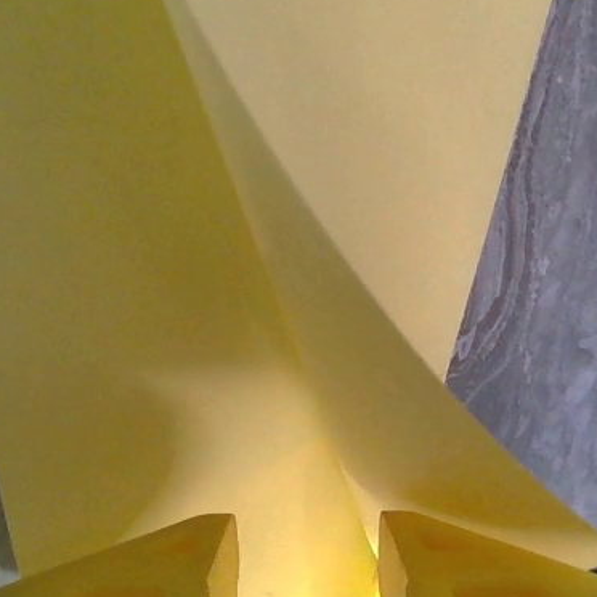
left or right of the gripper, the yellow paper seen at (183, 353)?
Answer: I'd say left.
How far forward until the jaws are level with the yellow paper seen at (183, 353)?
Answer: Around 6 mm forward.
